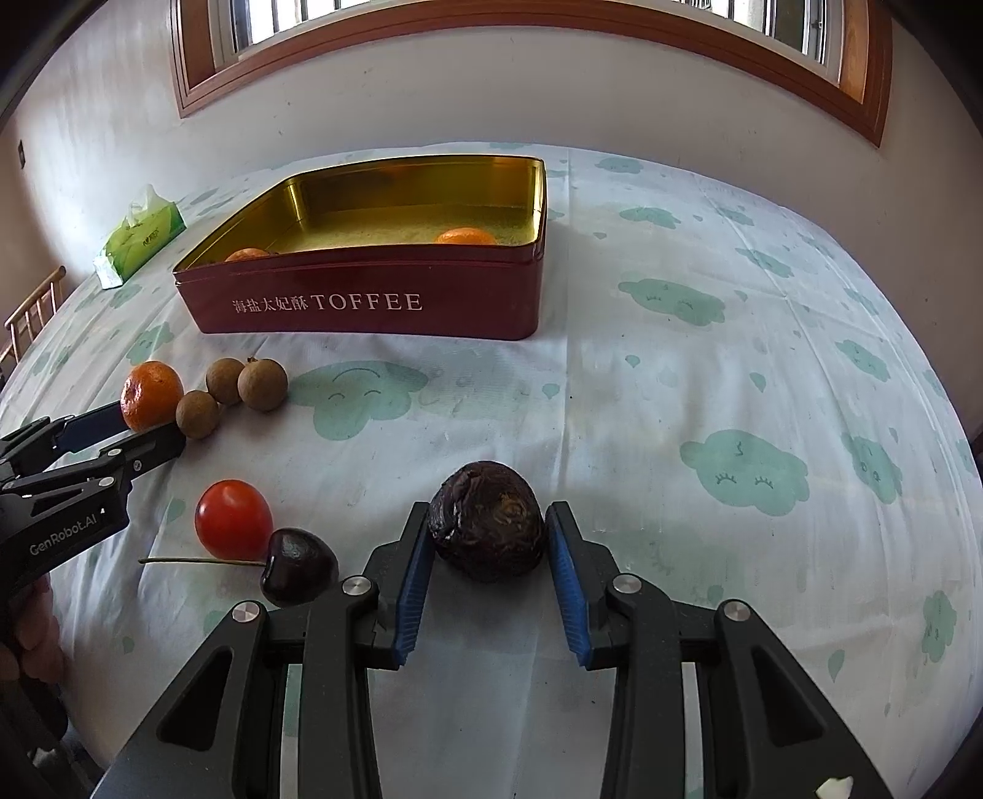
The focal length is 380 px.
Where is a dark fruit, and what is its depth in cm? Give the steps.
Position in the image: (488, 523)
Edges: (470, 462), (501, 580)
Apparent size = sqrt((501 - 470)**2 + (580 - 462)**2) = 122 px
True size ~ 3.6 cm
Distance from the camera = focal length * true size / apparent size = 380 * 3.6 / 122 = 11.2 cm
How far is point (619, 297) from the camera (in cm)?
20.8
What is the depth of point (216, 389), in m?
0.149
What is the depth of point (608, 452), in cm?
14.5
